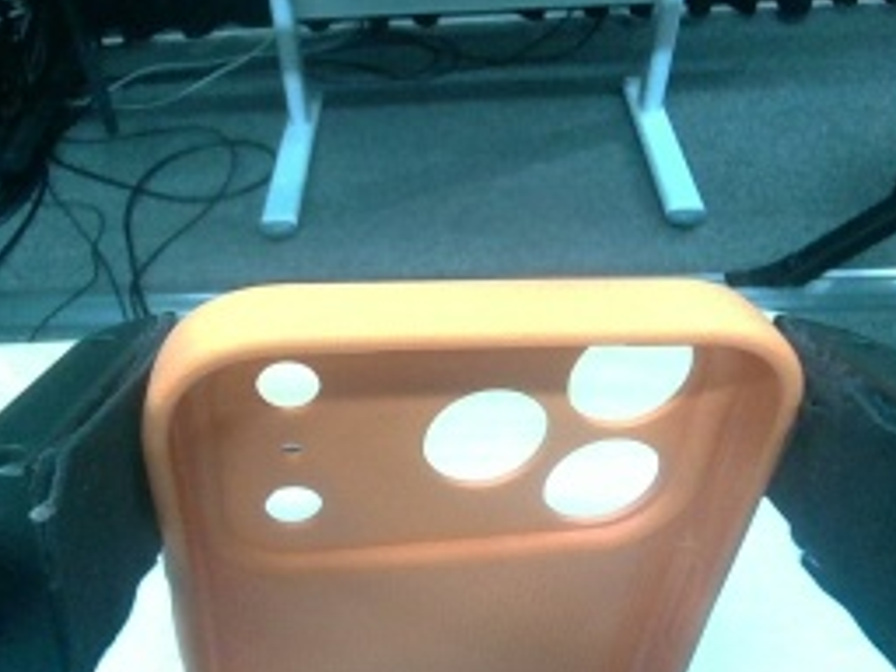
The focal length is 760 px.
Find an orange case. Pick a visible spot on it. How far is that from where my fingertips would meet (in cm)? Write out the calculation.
Where the fingertips would meet: pixel (450, 364), depth ≈ 11.2 cm
Orange case: pixel (439, 610), depth ≈ 9.9 cm
Ahead = object depth − fingertip depth = 9.9 − 11.2 = -1.3 cm
Right of the fingertips ≈ -0.2 cm
Down from the fingertips ≈ 3.1 cm
Distance = √(ahead² + right² + down²) = √((-1.3)² + (-0.2)² + 3.1²) = 3.4 cm
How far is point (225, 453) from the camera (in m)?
0.086
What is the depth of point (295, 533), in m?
0.092
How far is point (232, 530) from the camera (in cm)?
9.1
